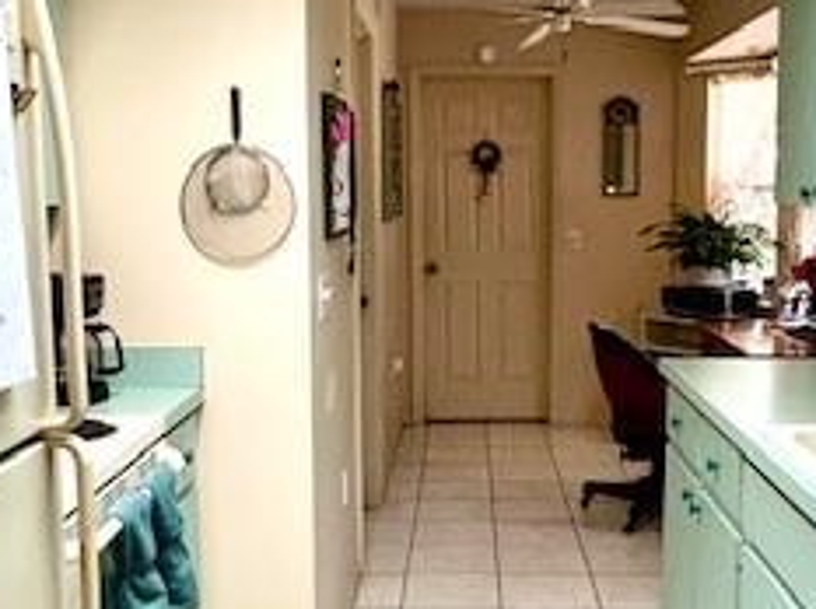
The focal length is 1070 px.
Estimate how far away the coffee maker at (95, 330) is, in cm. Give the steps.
Edges: (85, 275), (93, 406)
Physical size ≈ 32.2 cm
Size in pixels = √((93 - 85)² + (406 - 275)²) = 131 px
Distance from the camera = focal length × physical size / size in pixels = 1070 × 32.2 / 131 = 263.0 cm
